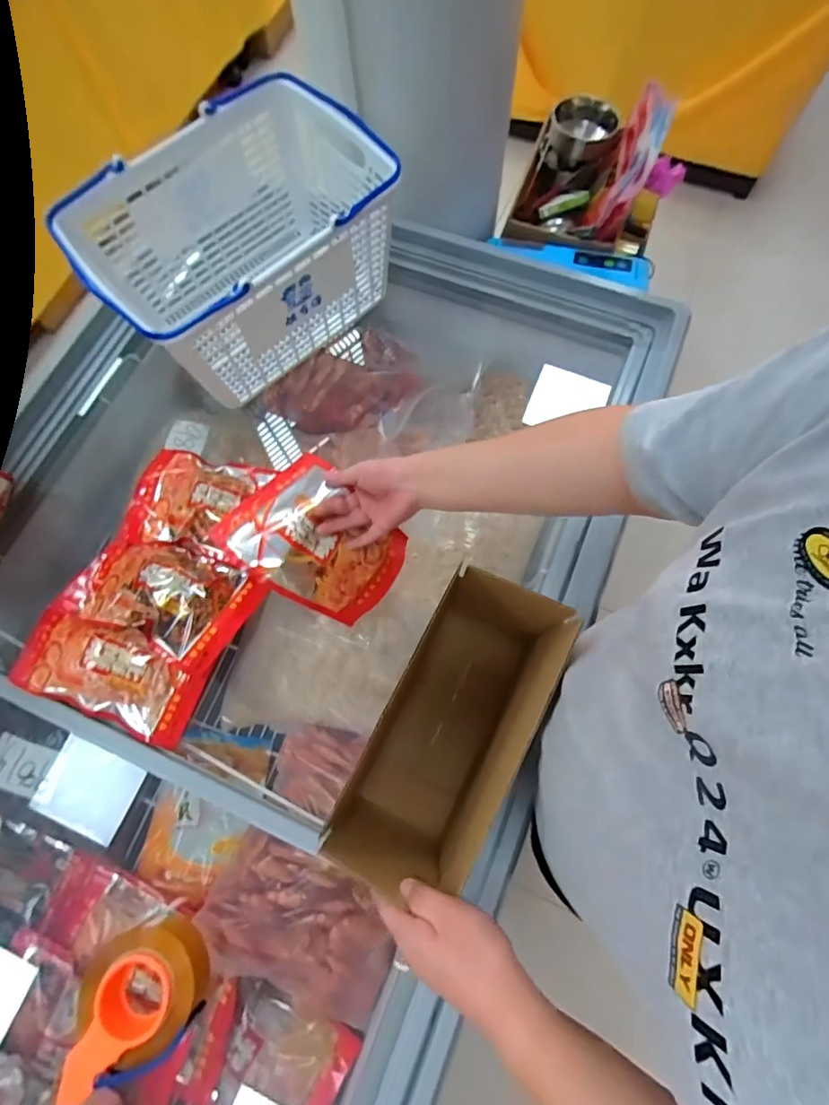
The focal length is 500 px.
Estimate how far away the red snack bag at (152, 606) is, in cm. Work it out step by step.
Opposite edges: (63, 594), (264, 585)
Real size: about 29.1 cm
Apparent size = sqrt((264 - 63)^2 + (594 - 585)^2) = 201 px
Distance from the camera = focal length * real size / apparent size = 500 * 29.1 / 201 = 72.4 cm
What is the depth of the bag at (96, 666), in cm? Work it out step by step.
Opposite edges: (29, 638), (195, 709)
Real size: about 25.4 cm
Apparent size = sqrt((195 - 29)^2 + (709 - 638)^2) = 181 px
Distance from the camera = focal length * real size / apparent size = 500 * 25.4 / 181 = 70.2 cm
